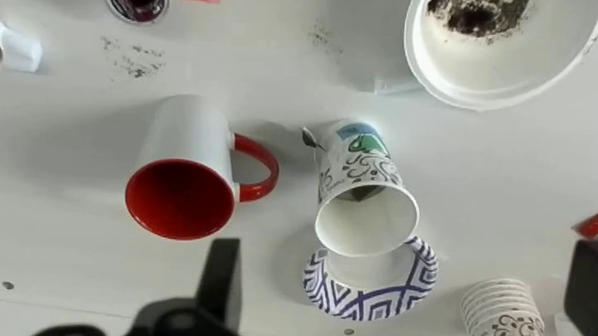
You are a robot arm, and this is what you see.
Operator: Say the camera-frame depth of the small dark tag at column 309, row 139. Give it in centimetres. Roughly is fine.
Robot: 59 cm, roughly.
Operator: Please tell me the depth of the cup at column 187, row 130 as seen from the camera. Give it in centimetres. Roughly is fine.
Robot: The depth is 51 cm.
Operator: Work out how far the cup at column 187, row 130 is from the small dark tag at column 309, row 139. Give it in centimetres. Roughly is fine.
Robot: Best guess: 13 cm.
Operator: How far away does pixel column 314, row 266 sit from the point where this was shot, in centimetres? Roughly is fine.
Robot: Its depth is about 65 cm.
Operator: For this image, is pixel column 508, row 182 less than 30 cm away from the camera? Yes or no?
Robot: No.
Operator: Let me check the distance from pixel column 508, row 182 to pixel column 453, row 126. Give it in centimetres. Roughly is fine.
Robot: I'd say 10 cm.
